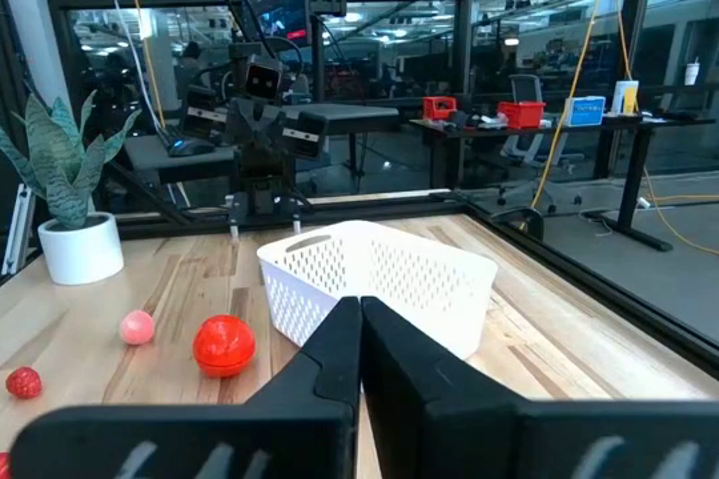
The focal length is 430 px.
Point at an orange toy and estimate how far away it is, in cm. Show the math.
Location: (224, 343)
Endpoints: (193, 346), (254, 346)
Apparent span = 254 - 193 = 61 px
Physical span ≈ 5.2 cm
Distance = focal length * physical span / apparent span = 430 * 5.2 / 61 = 36.7 cm
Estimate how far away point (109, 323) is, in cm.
46.6
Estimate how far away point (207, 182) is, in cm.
119.2
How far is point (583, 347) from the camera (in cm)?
40.0
